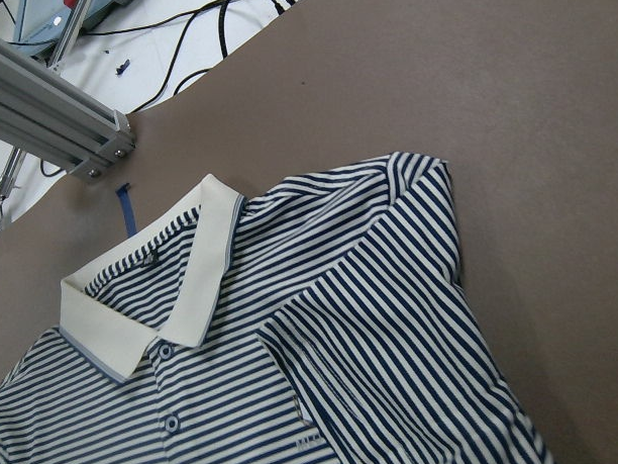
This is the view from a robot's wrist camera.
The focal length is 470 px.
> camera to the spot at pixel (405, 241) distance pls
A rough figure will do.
approximately 27 cm
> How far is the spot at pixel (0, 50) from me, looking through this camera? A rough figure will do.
approximately 32 cm
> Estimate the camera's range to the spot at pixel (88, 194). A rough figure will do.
approximately 44 cm
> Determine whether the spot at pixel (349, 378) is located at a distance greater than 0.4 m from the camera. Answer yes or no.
no
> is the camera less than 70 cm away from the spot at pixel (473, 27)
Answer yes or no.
yes
